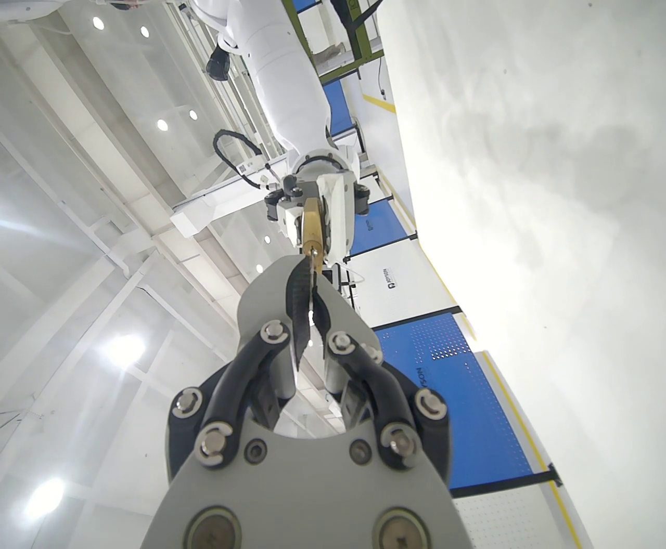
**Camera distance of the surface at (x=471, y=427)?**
1.74 metres

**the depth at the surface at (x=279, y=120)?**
0.32 metres

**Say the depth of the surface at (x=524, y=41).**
0.17 metres

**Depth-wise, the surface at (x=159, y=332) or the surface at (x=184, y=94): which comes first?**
the surface at (x=159, y=332)

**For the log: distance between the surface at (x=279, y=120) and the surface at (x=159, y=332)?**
3.24 metres

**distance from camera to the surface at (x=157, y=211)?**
3.01 metres

